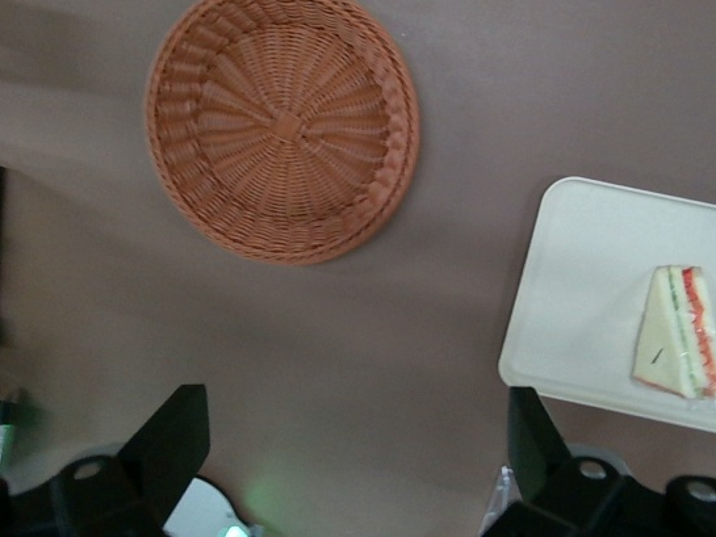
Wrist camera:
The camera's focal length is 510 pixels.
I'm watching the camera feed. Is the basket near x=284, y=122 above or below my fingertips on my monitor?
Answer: Above
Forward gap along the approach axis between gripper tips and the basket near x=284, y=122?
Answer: Around 423 millimeters
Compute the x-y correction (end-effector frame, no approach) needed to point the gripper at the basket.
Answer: Left 114 millimeters / up 101 millimeters
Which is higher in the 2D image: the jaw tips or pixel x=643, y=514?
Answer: The jaw tips
